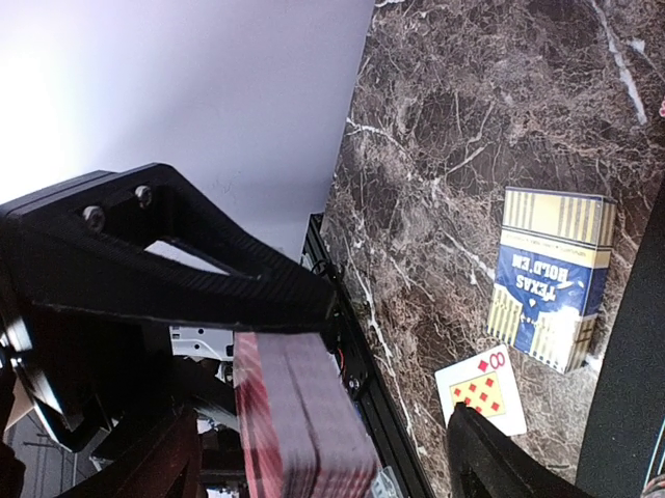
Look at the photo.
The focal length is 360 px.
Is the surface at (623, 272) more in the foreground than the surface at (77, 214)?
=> Nope
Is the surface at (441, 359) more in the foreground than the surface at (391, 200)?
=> Yep
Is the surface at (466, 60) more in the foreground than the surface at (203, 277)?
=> Nope
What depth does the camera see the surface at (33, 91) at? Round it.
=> Roughly 35 centimetres.
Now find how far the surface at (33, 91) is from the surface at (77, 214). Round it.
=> About 49 centimetres, straight-line.
